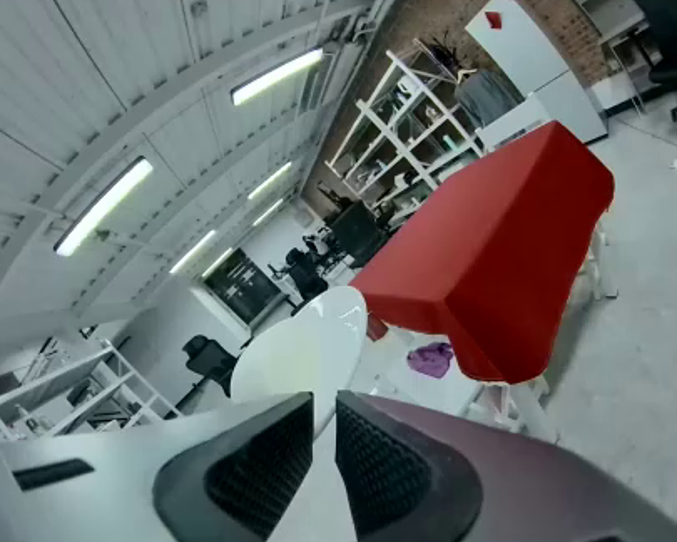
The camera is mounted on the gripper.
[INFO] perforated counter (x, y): Can't see any perforated counter
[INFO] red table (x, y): (503,253)
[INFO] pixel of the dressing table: Not visible
